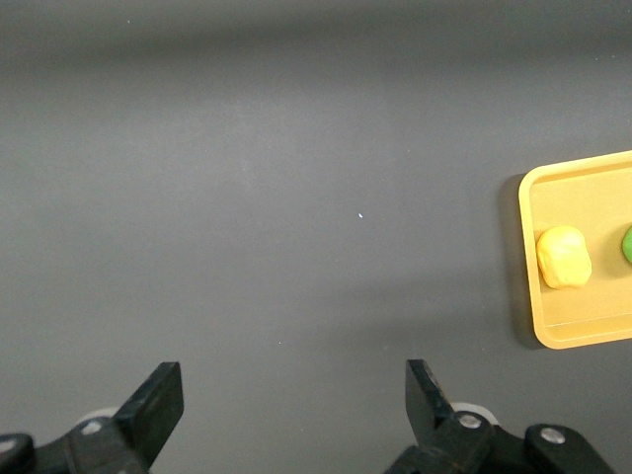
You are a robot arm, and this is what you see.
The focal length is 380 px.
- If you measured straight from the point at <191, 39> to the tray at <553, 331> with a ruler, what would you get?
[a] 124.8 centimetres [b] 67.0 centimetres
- b
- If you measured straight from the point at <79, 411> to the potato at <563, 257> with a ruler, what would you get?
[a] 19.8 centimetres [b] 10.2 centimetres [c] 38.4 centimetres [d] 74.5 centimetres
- d
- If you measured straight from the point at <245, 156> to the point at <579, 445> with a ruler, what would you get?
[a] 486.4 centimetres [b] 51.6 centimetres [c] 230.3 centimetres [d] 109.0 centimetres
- b
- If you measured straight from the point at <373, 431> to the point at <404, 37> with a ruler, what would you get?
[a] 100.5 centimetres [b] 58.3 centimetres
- b
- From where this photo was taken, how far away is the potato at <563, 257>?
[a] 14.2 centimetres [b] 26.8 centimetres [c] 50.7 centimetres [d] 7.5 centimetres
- c
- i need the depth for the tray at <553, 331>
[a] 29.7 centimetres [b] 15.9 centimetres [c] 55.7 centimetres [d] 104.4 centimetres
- c
